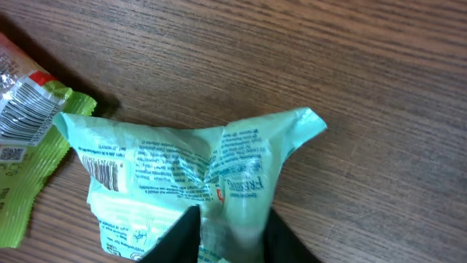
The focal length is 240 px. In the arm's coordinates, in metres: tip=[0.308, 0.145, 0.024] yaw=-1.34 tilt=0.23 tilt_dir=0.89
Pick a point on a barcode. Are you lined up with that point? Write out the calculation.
Barcode: pixel (30, 110)
Going straight down, the gripper lands at: (230, 217)
Error right in the image ≈ -0.100 m
Error up in the image ≈ 0.038 m
Image right, in the arm's axes = (cos(yaw), sin(yaw)) = (cos(-1.34), sin(-1.34)) = (0.229, -0.973)
Image up, in the arm's axes = (-sin(yaw), cos(yaw)) = (0.973, 0.229)
Move = error right × image right + error up × image up = -0.100 × (0.229, -0.973) + 0.038 × (0.973, 0.229) = (0.014, 0.106) m
Goal = tip + move = (0.308, 0.145) + (0.014, 0.106) = (0.322, 0.251) m
Length of the move = √(0.014² + 0.106²) = 0.107 m
Lined up (within 0.02 m)? 0.107 ≥ 0.02, so no
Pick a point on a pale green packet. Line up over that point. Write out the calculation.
Pale green packet: pixel (163, 170)
Going straight down, the gripper lands at: (230, 217)
Error right in the image ≈ -0.029 m
Error up in the image ≈ 0.017 m
Image right, in the arm's axes = (cos(yaw), sin(yaw)) = (cos(-1.34), sin(-1.34)) = (0.229, -0.973)
Image up, in the arm's axes = (-sin(yaw), cos(yaw)) = (0.973, 0.229)
Move = error right × image right + error up × image up = -0.029 × (0.229, -0.973) + 0.017 × (0.973, 0.229) = (0.010, 0.032) m
Goal = tip + move = (0.308, 0.145) + (0.010, 0.032) = (0.318, 0.177) m
Length of the move = √(0.010² + 0.032²) = 0.034 m
Lined up to begin with (within 0.02 m)? 0.034 ≥ 0.02, so no
